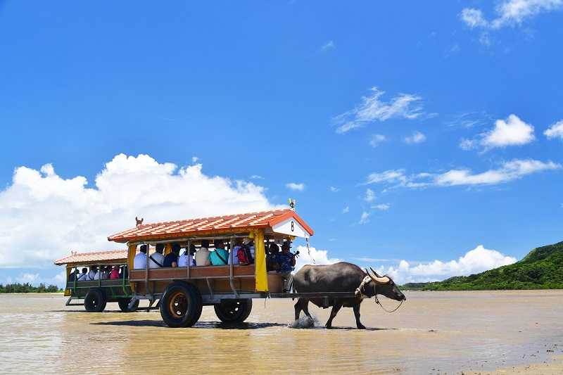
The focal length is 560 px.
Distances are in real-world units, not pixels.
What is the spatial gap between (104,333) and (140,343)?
7.78 ft

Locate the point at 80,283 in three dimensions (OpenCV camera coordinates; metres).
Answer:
(-7.84, 3.76, 21.98)

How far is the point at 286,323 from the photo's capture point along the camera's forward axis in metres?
15.1

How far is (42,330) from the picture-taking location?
13391 millimetres

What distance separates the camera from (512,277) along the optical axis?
5544cm

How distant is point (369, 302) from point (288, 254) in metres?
17.8

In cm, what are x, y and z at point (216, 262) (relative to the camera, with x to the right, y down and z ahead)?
(-163, 187, 1410)

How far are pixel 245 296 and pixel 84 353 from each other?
527 centimetres

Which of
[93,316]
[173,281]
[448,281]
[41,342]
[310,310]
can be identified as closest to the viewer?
[41,342]

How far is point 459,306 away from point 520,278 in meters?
32.0

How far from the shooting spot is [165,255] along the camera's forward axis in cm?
1532

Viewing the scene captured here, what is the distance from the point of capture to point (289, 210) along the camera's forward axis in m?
14.2

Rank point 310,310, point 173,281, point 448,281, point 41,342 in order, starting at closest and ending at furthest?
point 41,342, point 173,281, point 310,310, point 448,281

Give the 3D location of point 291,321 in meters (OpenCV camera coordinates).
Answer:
(0.27, 3.87, 16.22)

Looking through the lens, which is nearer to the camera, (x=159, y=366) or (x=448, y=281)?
(x=159, y=366)

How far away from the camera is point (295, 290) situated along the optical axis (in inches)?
545

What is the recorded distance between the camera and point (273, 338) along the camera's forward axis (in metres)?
11.1

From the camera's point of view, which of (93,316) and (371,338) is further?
(93,316)

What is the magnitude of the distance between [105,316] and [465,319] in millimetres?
11578

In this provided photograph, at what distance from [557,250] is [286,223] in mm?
61818

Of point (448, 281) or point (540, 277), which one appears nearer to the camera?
point (540, 277)

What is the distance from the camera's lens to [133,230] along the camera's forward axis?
51.6 feet

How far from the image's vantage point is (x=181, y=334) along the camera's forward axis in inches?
470
